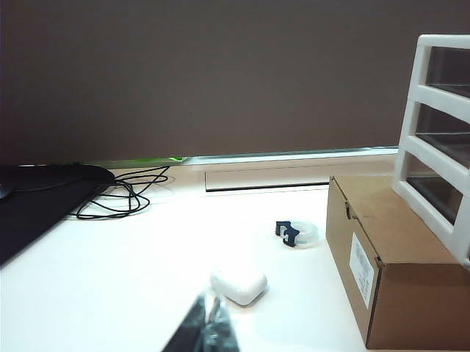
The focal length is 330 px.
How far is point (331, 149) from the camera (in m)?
0.727
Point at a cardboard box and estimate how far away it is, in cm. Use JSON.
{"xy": [407, 286], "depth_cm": 25.9}
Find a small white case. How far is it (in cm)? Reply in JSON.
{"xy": [240, 284], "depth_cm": 33.1}
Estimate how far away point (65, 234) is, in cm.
45.7
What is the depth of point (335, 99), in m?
0.676
